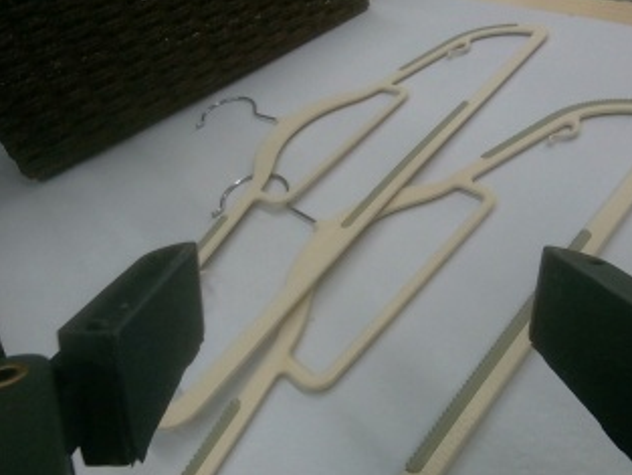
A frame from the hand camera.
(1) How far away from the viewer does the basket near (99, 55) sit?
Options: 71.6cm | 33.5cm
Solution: 33.5cm
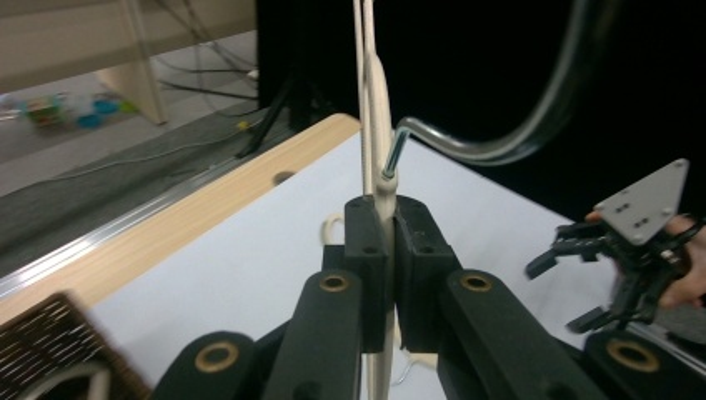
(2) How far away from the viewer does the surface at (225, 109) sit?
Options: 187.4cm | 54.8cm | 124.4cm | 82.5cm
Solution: 187.4cm
